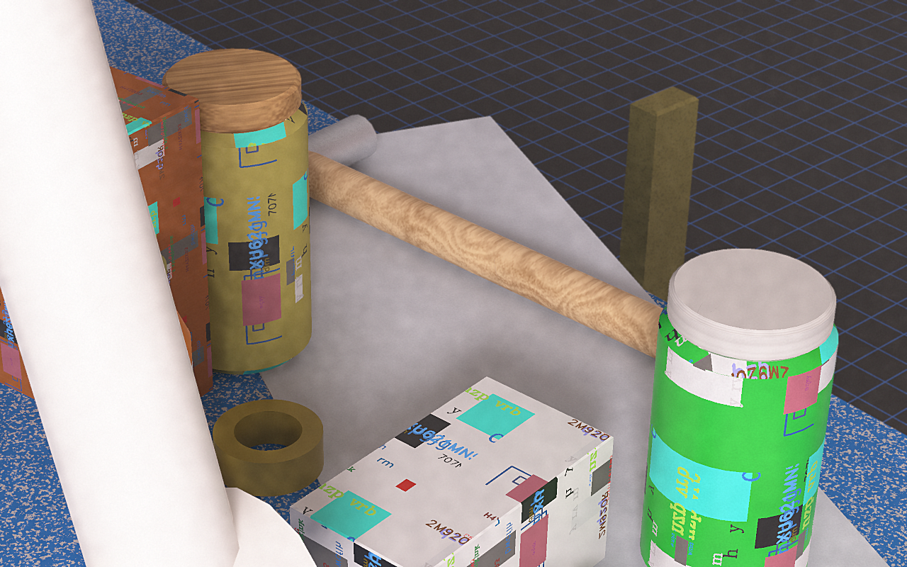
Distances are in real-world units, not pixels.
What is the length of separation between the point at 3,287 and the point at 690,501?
35.7cm

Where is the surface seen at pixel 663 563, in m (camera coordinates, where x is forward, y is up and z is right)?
(0.887, -0.121, 0.091)

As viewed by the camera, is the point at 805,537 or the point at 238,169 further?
the point at 238,169

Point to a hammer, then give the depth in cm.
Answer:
[470, 240], 110.9 cm

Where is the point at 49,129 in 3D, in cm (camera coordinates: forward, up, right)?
(57.5, 4.3, -11.3)

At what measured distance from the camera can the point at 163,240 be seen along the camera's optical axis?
0.953m

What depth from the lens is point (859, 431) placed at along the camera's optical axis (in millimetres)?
1004

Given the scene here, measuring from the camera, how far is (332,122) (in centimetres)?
127.9

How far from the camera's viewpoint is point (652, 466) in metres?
0.878

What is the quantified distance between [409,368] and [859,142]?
2.324 metres

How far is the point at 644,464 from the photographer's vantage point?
976mm

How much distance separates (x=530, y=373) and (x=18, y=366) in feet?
0.837

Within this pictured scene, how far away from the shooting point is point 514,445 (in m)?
0.873

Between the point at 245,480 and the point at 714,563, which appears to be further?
the point at 245,480

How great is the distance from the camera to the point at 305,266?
3.362 feet

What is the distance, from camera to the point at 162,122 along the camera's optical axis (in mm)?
925

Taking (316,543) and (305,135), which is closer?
(316,543)

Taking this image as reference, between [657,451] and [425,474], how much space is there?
9.9 centimetres
